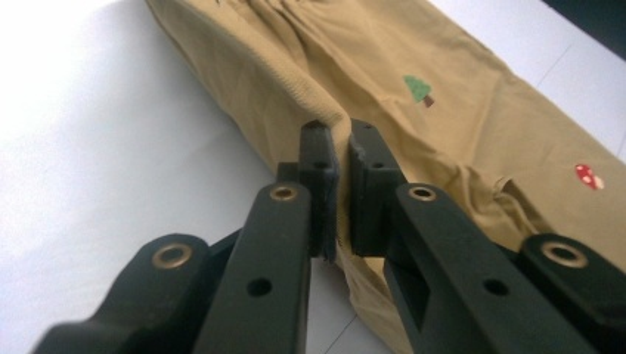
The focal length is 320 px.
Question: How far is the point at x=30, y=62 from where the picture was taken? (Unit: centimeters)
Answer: 16.1cm

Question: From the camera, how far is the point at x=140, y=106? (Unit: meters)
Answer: 0.169m

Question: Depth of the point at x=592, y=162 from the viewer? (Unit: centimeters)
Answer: 27.0cm

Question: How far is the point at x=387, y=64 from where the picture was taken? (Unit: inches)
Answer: 9.4in

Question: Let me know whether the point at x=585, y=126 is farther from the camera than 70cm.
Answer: no

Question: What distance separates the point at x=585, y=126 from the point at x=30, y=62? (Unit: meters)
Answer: 0.422m

